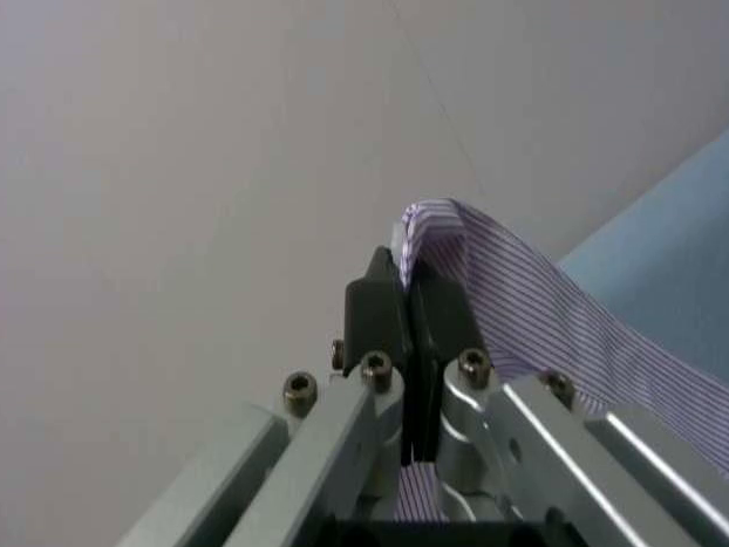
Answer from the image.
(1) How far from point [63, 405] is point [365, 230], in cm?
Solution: About 49.7 centimeters, straight-line.
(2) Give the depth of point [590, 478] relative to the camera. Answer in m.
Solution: The depth is 0.062 meters.
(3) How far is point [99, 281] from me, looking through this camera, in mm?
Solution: 543 millimeters, roughly.
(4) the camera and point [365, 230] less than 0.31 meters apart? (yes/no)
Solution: No.
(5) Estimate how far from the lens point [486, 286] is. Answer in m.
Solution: I'd say 0.163 meters.
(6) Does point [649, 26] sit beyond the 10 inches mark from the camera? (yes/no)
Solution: Yes.
